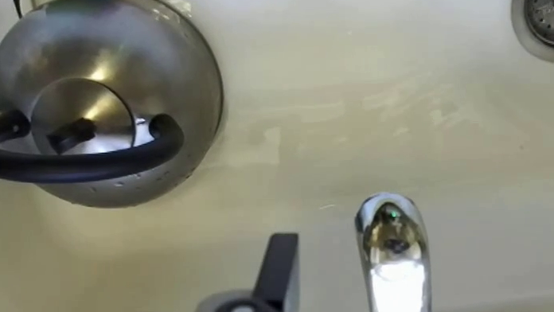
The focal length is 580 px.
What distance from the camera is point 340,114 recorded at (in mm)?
593

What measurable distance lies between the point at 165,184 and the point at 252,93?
12.9 cm

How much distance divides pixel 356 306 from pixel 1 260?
1.070 feet

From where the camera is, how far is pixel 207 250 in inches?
24.98

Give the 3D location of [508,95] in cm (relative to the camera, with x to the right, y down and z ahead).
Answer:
(23.5, -6.1, 57.6)

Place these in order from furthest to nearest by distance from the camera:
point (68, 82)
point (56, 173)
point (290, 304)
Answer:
1. point (68, 82)
2. point (56, 173)
3. point (290, 304)

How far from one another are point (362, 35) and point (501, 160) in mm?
197

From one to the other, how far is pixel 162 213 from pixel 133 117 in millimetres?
193

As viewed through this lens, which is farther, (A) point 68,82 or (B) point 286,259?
(A) point 68,82

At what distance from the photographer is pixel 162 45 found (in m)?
0.519

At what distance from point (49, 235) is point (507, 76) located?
0.492 meters

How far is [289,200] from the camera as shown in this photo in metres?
0.626

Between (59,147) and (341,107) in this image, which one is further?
(341,107)

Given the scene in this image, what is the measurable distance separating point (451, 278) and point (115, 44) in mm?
358

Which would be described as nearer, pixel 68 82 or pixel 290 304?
pixel 290 304

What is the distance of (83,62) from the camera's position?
485mm

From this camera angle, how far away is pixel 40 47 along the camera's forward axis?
0.490 m

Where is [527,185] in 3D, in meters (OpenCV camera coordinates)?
(0.267, 0.031, 0.598)

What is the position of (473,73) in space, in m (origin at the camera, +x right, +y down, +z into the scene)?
(0.196, -0.082, 0.571)

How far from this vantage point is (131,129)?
1.552ft

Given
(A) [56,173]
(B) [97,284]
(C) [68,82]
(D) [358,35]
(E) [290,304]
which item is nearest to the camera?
(E) [290,304]

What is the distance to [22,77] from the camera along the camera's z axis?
0.484 meters

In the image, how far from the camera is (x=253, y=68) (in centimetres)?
58.4
